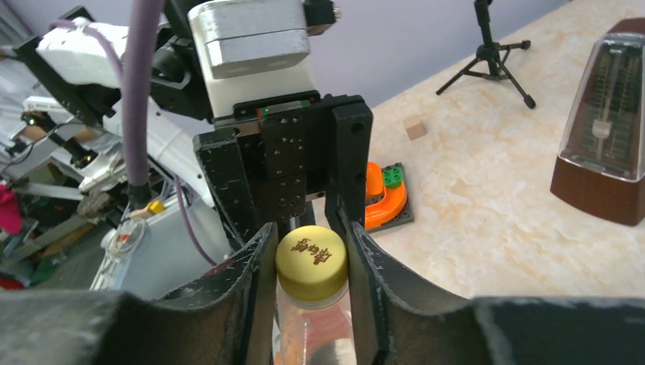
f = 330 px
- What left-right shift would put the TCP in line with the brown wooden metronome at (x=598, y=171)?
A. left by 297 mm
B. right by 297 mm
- B
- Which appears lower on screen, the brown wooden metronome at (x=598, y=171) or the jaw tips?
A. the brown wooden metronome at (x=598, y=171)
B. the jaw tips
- B
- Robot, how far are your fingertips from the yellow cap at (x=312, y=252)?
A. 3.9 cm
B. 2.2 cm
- B
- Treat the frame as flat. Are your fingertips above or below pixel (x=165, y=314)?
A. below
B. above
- B
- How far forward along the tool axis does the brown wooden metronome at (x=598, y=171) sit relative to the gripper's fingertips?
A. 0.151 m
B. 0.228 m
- A
